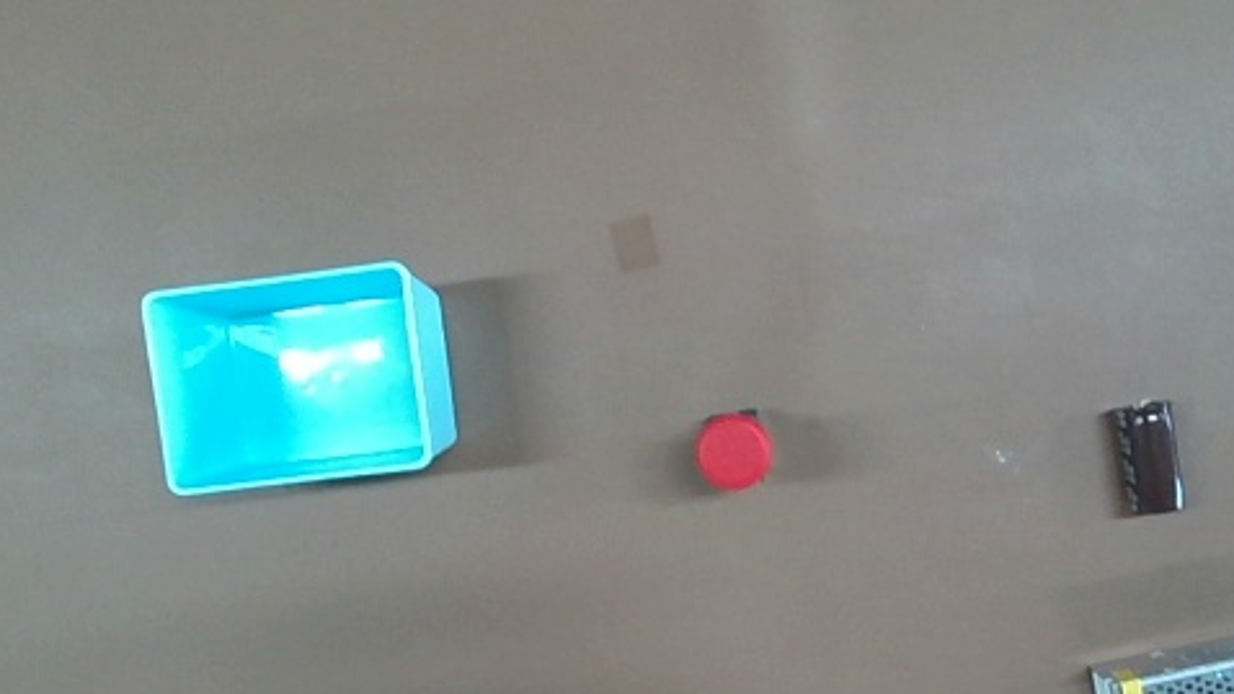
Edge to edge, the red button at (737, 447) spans 3.8 centimeters.
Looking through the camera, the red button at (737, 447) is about 51.3 centimeters away.
